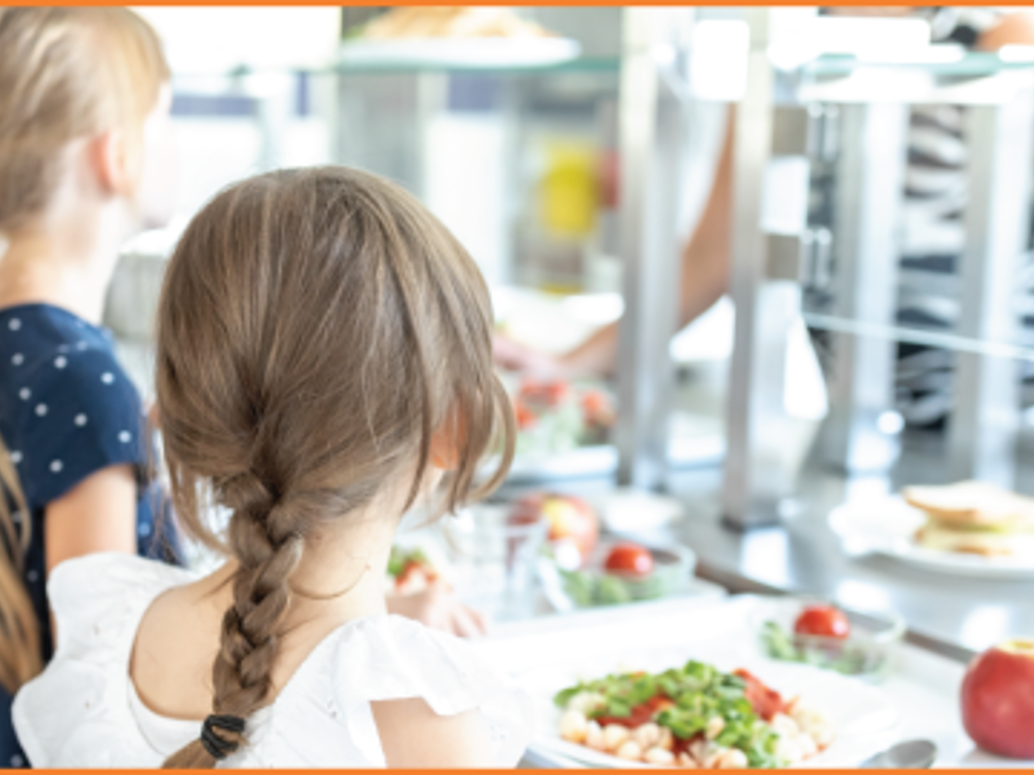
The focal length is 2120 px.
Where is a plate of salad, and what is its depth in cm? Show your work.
Location: (719, 719)
Edge pixels: (550, 719), (897, 719)
Size in the image = 897 - 550 = 347 px
Actual size ≈ 20.9 cm
Depth = focal length × actual size / size in the image = 2120 × 20.9 / 347 = 127.7 cm
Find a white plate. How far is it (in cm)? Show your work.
Location: (785, 678)
Edge pixels: (535, 698), (897, 713)
Size in the image = √((897 - 535)² + (713 - 698)²) = 362 px
Actual size ≈ 22.1 cm
Depth = focal length × actual size / size in the image = 2120 × 22.1 / 362 = 129.4 cm
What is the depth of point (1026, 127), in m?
1.51
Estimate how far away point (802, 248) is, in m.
1.63
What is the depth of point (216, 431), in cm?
112.5
